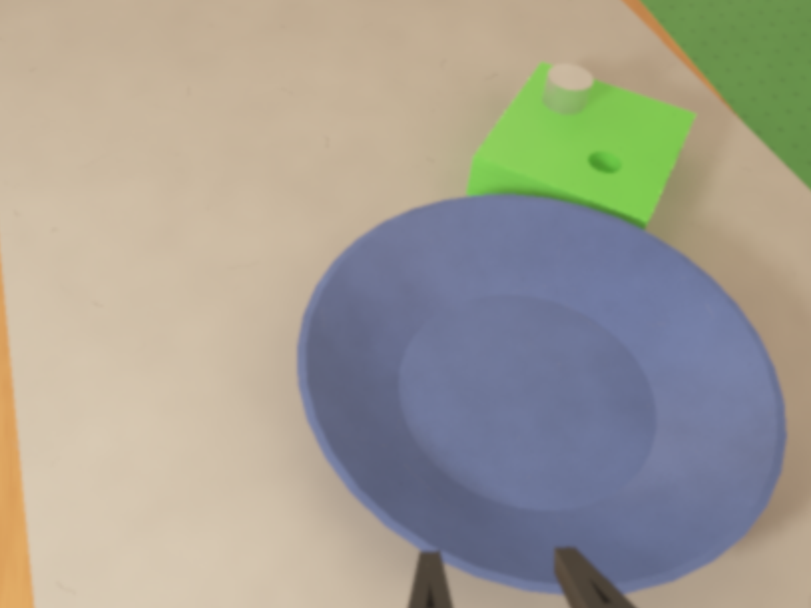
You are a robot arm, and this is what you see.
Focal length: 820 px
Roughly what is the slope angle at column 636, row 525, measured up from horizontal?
33 degrees

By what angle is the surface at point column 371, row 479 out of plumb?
55 degrees

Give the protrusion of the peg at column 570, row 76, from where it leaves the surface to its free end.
0.5 inches

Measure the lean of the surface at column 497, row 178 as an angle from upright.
1 degree

